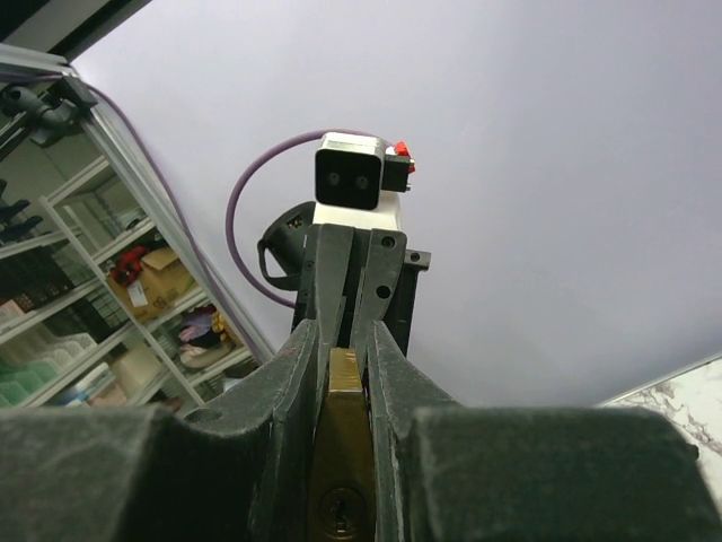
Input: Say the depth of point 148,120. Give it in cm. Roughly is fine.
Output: Roughly 70 cm from the viewpoint.
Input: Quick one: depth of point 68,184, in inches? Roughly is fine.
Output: It's roughly 83 in from the lens.
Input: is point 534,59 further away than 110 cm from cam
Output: No.
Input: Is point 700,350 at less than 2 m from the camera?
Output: Yes.
